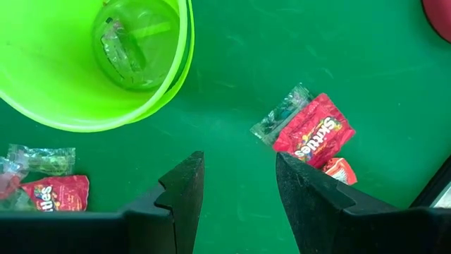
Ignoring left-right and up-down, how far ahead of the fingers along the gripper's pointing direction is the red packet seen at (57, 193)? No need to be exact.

5 inches more.

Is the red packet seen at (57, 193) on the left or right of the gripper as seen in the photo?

The answer is left.

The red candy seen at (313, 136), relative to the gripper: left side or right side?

Right, I think.

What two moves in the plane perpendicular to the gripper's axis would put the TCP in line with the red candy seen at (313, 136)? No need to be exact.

Go 4 inches right and 2 inches down.

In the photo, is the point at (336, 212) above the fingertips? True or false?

False.

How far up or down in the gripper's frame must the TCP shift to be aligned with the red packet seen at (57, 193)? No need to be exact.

The gripper should go 5 inches down.

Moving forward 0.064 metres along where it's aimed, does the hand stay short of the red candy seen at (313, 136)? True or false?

true

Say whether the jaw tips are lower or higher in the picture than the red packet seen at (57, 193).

The jaw tips are higher in the picture.

